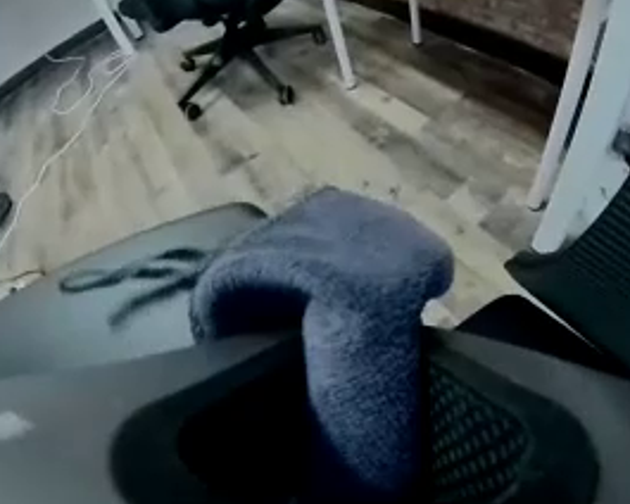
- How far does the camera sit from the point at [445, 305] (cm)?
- About 73.9 cm.
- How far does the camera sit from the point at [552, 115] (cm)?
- About 84.9 cm.
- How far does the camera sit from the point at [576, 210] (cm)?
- About 53.6 cm.
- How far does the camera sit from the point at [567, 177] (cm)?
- About 49.4 cm.
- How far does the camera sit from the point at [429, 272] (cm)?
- About 9.5 cm.
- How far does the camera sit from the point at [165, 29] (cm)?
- About 95.3 cm.
